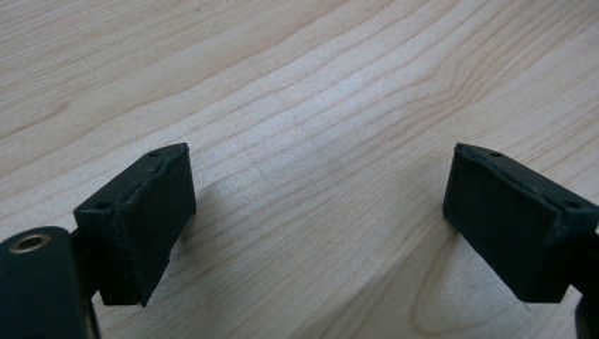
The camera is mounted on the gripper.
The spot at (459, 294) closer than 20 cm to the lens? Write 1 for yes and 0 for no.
1
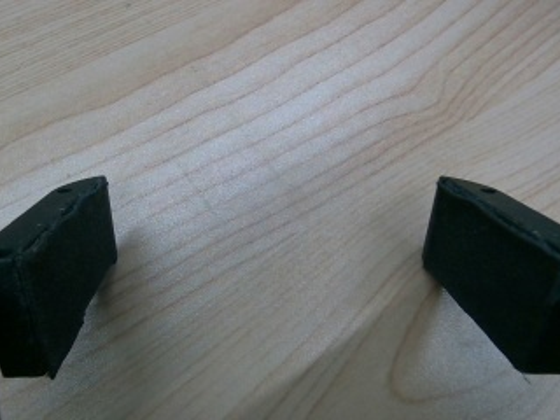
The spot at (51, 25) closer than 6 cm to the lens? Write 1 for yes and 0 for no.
0
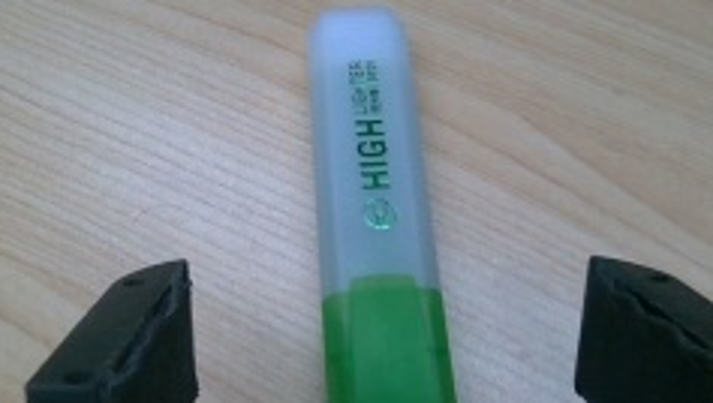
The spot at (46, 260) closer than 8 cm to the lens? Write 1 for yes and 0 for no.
0
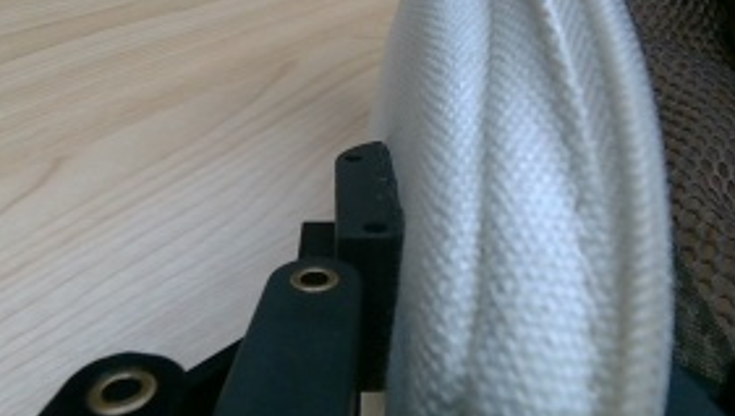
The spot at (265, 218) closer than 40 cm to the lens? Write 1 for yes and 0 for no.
1
